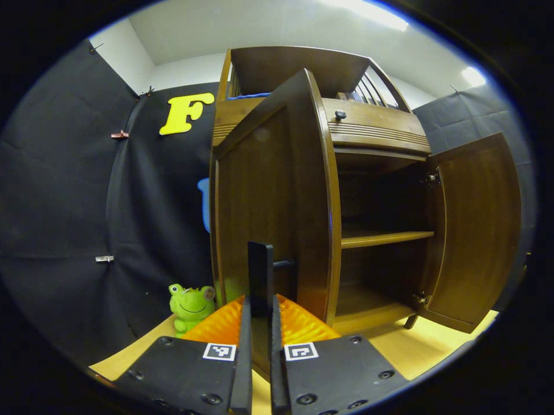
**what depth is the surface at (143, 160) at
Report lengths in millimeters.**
approximately 729 millimeters

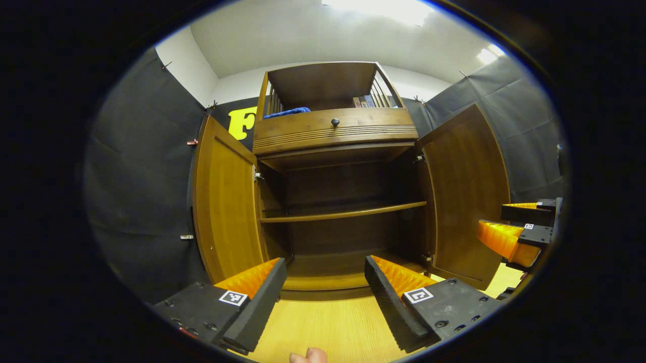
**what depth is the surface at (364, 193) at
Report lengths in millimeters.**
approximately 866 millimeters

